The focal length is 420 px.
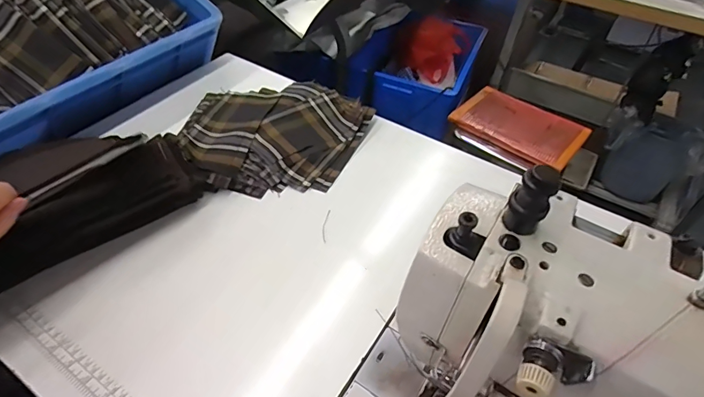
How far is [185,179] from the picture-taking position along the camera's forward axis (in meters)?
0.507

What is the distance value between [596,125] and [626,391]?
1611mm

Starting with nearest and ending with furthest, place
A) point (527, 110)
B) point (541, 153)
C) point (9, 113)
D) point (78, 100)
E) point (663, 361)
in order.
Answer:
point (663, 361) < point (9, 113) < point (78, 100) < point (541, 153) < point (527, 110)

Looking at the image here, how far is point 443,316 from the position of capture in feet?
0.774

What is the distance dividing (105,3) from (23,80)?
169 millimetres

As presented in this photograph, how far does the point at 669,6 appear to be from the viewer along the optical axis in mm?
1158

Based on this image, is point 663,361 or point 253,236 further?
point 253,236

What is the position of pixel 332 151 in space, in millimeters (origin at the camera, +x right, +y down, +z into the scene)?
(-28, -68, 599)

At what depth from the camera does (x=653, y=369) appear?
183 mm

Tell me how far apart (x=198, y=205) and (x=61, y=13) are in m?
0.368

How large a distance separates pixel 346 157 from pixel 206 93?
0.884 feet

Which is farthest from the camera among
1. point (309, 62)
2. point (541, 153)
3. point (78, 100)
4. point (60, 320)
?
point (309, 62)

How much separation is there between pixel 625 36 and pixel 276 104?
4.414 feet

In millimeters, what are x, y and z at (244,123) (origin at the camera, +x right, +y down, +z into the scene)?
(-153, -106, 594)

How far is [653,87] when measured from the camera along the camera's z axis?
1.182 m

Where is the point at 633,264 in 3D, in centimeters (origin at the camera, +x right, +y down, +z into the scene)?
(15.0, 3.5, 22.2)

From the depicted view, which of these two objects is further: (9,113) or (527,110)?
(527,110)

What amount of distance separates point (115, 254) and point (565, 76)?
1.852 meters

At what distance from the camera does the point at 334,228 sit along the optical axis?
1.704 ft

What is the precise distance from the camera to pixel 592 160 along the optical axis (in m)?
1.550

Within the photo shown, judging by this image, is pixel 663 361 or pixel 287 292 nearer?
pixel 663 361

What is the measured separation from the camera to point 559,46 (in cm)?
228.4

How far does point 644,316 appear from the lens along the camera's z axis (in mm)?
194
